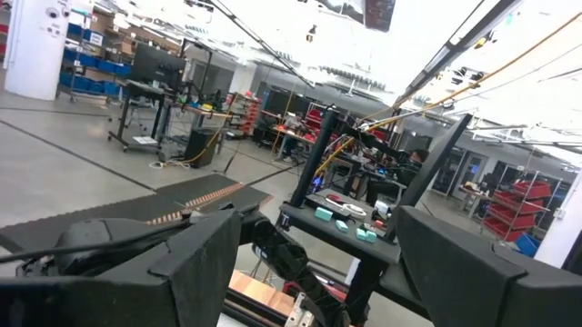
The surface at (438, 34) further away than the surface at (24, 242)? Answer: yes
The surface at (265, 17) further away than the surface at (61, 208)? Answer: yes
The surface at (410, 25) further away than the surface at (359, 40)? Answer: no
Given 2.1 metres, is the surface at (164, 80) nearer the camera than that? Answer: no
